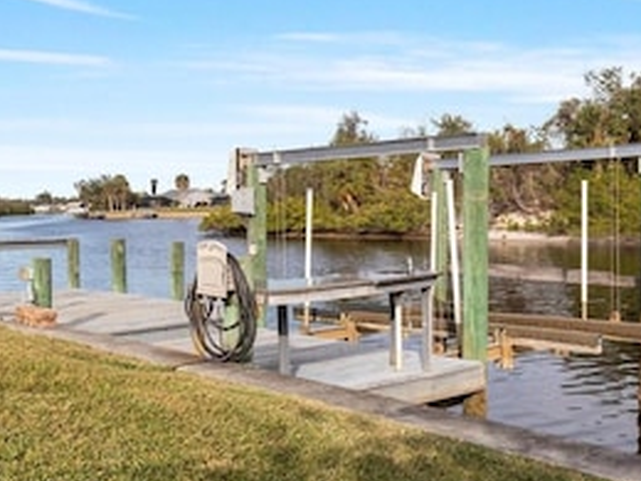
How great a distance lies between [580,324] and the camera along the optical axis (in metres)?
12.6

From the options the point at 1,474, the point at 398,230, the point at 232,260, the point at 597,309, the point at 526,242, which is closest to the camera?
the point at 1,474

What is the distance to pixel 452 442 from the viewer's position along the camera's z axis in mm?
5714

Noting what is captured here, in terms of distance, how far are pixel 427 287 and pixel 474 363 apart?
4.65 feet

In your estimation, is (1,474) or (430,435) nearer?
(1,474)

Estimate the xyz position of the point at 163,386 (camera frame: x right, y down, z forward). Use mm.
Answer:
(-1275, 1186, 6944)

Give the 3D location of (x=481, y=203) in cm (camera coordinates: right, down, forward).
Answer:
(179, -41, 955)

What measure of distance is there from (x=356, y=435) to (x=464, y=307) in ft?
15.3

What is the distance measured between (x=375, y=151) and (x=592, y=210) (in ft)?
128

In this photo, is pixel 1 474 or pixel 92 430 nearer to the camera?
pixel 1 474

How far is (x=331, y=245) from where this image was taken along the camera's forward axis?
185 ft

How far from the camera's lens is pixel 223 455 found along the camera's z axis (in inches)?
200

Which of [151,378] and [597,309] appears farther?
[597,309]

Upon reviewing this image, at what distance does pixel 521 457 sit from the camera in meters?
5.42

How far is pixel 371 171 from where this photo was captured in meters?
64.1

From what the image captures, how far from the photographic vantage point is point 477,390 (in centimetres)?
996

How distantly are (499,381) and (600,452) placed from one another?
8.93 metres

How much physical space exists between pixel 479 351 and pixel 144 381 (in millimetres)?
4506

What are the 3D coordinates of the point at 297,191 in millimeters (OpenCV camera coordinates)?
(-1894, -3932, 68911)

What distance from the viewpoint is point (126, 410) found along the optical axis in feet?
19.5

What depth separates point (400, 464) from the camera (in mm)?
5121

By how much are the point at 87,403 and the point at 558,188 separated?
171ft

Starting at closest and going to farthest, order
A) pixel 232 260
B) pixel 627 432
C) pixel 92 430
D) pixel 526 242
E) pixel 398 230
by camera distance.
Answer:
pixel 92 430 < pixel 232 260 < pixel 627 432 < pixel 526 242 < pixel 398 230
